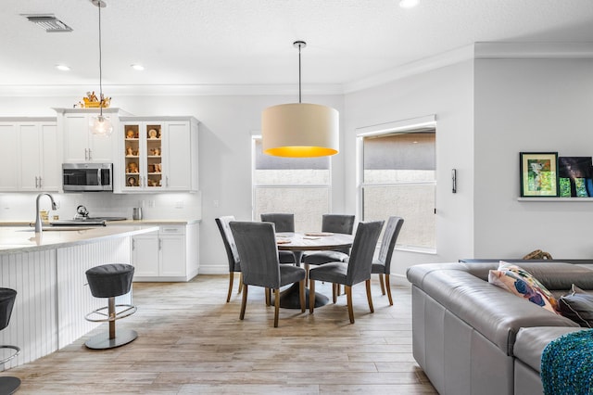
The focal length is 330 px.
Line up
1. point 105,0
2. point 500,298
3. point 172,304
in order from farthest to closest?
1. point 172,304
2. point 105,0
3. point 500,298

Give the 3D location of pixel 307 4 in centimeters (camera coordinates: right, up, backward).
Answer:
(10, 173, -297)

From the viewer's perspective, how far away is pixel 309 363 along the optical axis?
239 centimetres

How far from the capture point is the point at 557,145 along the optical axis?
379cm

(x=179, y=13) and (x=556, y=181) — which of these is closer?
(x=179, y=13)

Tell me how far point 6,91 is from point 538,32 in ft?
23.9

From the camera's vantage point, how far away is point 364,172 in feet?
16.4

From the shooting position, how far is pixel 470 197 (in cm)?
388

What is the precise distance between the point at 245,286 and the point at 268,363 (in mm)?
933

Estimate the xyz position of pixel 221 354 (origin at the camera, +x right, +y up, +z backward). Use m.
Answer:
(-0.57, -1.20, -2.53)

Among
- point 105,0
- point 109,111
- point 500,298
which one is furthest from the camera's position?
point 109,111

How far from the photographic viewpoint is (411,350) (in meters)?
2.61

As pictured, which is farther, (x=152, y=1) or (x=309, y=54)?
(x=309, y=54)

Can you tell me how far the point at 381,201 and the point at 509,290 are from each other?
10.3 feet

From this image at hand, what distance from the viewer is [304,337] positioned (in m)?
2.82

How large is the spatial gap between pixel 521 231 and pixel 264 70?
3.79 meters

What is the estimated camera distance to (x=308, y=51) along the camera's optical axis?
12.9 ft

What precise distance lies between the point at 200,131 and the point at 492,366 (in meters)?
4.85

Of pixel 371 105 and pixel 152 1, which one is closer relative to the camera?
pixel 152 1

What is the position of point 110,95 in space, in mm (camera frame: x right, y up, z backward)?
(-2921, 1610, -5195)

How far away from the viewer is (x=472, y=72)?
386 centimetres

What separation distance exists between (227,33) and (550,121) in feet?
12.3

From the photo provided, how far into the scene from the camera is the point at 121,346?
8.81ft
